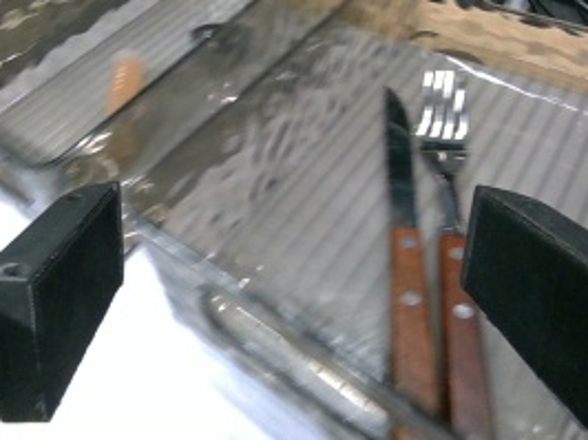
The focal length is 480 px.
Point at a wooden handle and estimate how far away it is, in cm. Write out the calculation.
Position in the image: (467, 390)
Opposite edges: (444, 338), (479, 334)
Apparent size = sqrt((479 - 444)^2 + (338 - 334)^2) = 35 px
True size ≈ 1.3 cm
Distance from the camera = focal length * true size / apparent size = 480 * 1.3 / 35 = 17.8 cm
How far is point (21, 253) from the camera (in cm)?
6.9
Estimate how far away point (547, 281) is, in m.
0.077
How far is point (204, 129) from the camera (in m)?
0.179
